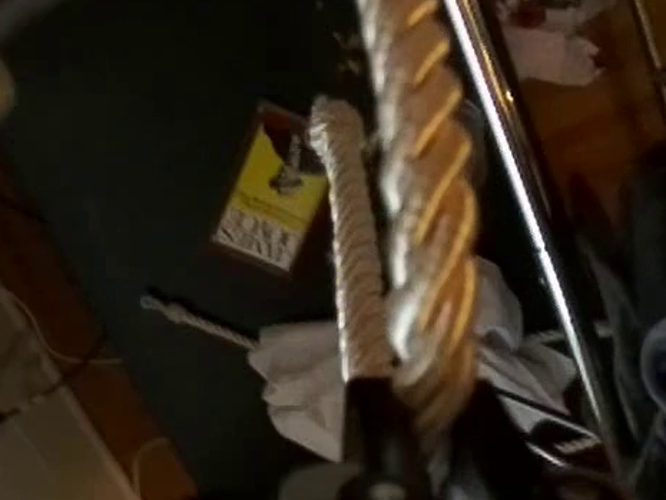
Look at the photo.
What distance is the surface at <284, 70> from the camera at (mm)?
1135

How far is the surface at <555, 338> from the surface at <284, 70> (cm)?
43.0

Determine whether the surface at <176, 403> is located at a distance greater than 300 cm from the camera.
no

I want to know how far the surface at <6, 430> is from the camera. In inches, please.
65.0

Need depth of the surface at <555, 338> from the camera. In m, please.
1.223

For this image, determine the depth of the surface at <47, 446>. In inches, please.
68.9

